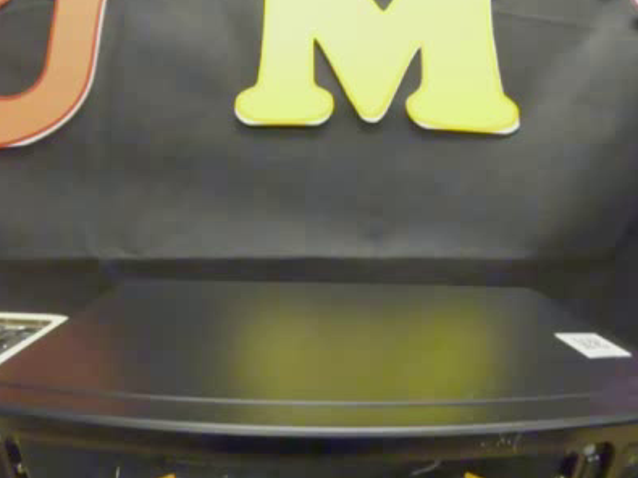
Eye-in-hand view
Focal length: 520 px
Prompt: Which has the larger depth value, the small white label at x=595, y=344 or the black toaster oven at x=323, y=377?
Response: I think the small white label.

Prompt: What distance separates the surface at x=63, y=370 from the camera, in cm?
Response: Its depth is about 19.3cm.

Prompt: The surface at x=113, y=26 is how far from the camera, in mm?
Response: 539mm or so.

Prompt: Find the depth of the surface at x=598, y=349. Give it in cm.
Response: Its depth is about 22.8cm.

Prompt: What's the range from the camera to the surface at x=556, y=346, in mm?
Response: 237mm, roughly.

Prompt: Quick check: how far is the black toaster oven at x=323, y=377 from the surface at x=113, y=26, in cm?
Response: Around 55.2cm.

